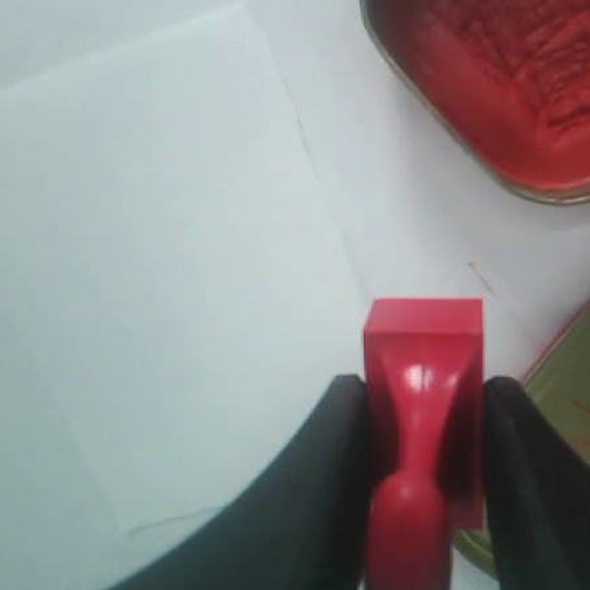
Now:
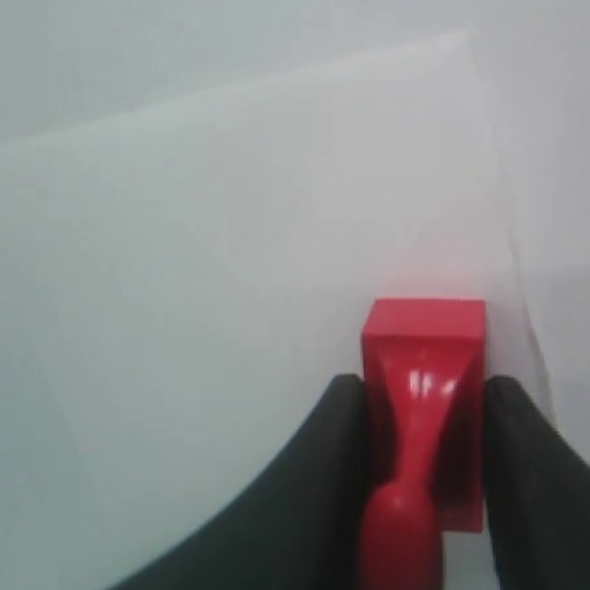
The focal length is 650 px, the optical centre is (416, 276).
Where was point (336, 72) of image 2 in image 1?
[188, 48]
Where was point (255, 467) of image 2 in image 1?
[169, 323]
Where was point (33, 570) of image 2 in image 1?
[17, 438]
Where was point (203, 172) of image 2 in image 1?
[115, 119]
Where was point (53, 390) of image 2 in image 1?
[27, 286]
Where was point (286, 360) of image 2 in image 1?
[180, 240]
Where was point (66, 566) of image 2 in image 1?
[42, 429]
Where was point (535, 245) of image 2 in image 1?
[318, 141]
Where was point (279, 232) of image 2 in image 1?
[166, 152]
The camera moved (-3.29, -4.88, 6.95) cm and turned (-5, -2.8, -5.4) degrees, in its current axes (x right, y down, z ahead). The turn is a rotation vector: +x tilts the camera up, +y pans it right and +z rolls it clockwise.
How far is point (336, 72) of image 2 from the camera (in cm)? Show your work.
Same point in image 1: (188, 48)
Lens distortion: small
Without the rotation = (188, 48) rotated by (5, 2.8, 5.4) degrees = (241, -33)
Parallax in y = -33 - 72 = -105 px
Pixels from centre = -33 - 276 = -309 px
Depth = (focal length * move down - pixels from centre * move ahead) / parallax = (650 * (-4.88) - (-309) * 6.95) / (-105) = (-3172 - (-2147.55)) / (-105) = -1024.45 / (-105) = 9.8 cm
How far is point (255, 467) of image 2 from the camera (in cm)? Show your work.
Same point in image 1: (169, 323)
Lens distortion: small
Without the rotation = (169, 323) rotated by (5, 2.8, 5.4) degrees = (204, 244)
Parallax in y = 244 - 467 = -223 px
Pixels from centre = 244 - 276 = -32 px
Depth = (focal length * move down - pixels from centre * move ahead) / parallax = (650 * (-4.88) - (-32) * 6.95) / (-223) = (-3172 - (-222.4)) / (-223) = -2949.6 / (-223) = 13.2 cm
